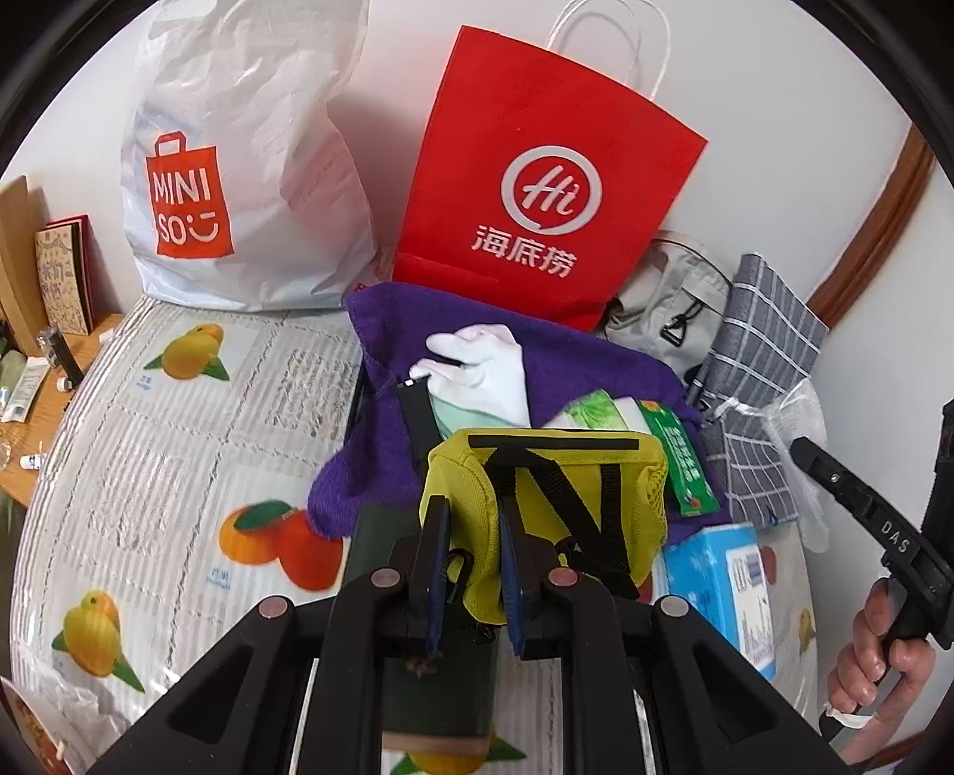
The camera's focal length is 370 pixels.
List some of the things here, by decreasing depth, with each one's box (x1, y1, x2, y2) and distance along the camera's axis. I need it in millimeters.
- gray backpack: [605, 231, 738, 384]; 368 mm
- gray plaid bag: [689, 254, 828, 528]; 315 mm
- purple towel: [308, 282, 729, 543]; 296 mm
- green snack packet: [563, 389, 628, 430]; 289 mm
- white glove: [410, 324, 530, 427]; 274 mm
- green snack packet: [638, 401, 720, 517]; 273 mm
- red paper bag: [394, 26, 706, 330]; 252 mm
- blue white package: [664, 523, 775, 678]; 216 mm

